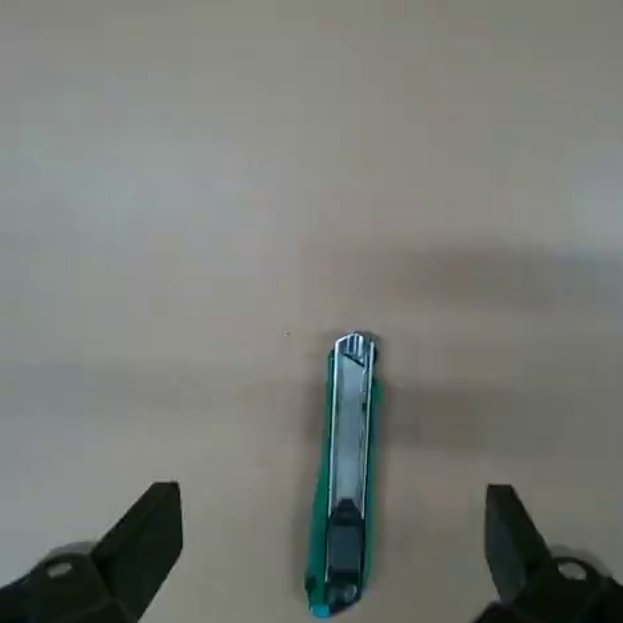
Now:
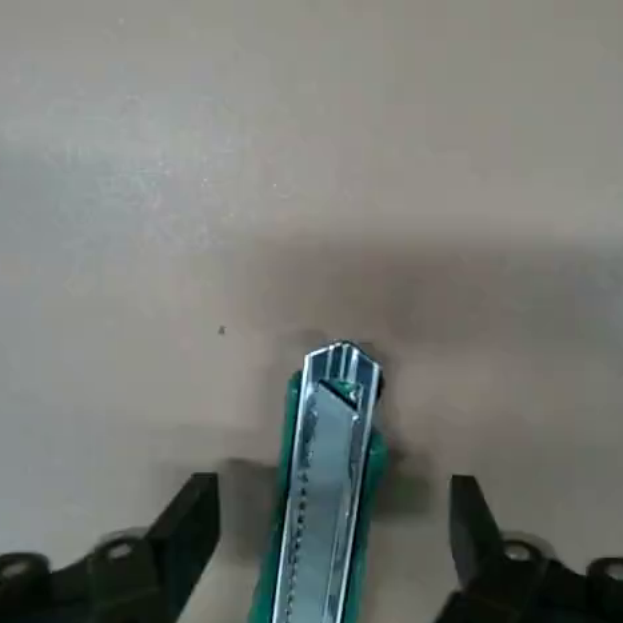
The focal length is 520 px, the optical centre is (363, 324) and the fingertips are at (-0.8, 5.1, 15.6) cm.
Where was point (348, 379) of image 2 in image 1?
[358, 351]
